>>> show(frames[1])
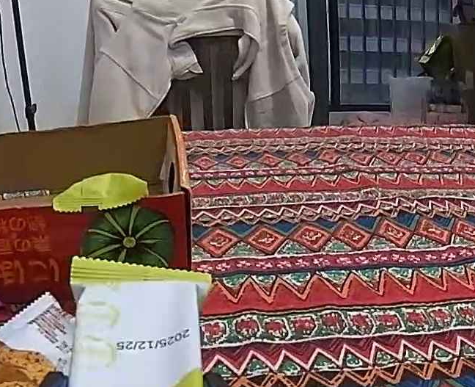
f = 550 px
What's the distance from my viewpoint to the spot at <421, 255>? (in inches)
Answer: ~15.6 inches
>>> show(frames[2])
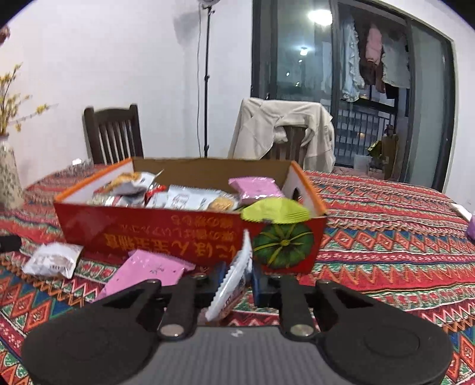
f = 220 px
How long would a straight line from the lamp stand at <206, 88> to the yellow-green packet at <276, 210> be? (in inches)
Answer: ~64.4 inches
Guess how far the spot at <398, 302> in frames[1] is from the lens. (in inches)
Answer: ~13.2 inches
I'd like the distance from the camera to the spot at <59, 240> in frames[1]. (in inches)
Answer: ~12.7 inches
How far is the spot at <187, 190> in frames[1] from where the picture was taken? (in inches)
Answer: ~12.9 inches
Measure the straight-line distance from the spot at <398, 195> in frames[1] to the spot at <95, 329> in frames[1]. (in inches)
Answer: ~16.6 inches
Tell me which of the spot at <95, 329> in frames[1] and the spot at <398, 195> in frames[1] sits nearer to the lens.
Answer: The spot at <95, 329> in frames[1]
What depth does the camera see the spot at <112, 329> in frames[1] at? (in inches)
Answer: ~5.1 inches
